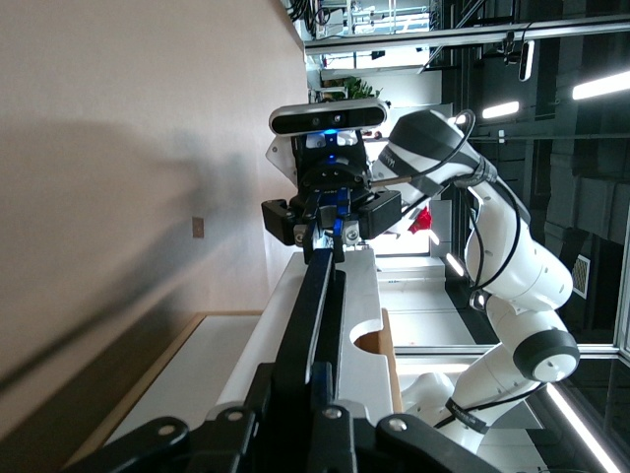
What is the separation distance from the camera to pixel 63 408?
0.232m

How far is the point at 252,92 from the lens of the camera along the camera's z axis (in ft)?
2.221

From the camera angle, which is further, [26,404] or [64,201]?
[64,201]

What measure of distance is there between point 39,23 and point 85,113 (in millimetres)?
54

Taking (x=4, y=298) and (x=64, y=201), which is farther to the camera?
(x=64, y=201)

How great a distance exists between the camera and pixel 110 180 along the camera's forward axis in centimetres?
28.3

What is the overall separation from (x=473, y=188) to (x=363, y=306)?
472 mm

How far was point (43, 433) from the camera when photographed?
217 millimetres

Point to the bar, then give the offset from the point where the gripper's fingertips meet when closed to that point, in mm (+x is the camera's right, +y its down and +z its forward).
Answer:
(312, 297), offset (8, -34, 30)

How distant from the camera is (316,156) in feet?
1.170

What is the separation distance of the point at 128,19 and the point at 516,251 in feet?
2.017

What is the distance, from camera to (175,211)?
38.2 centimetres

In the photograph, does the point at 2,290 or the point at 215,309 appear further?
the point at 215,309

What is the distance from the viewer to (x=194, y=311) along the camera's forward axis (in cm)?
41.5

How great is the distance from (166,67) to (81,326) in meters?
0.259

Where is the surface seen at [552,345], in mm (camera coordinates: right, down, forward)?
(406, 181, 655)

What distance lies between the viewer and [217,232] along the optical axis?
487 mm

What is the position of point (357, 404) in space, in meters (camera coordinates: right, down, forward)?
(0.014, 0.057, 0.132)
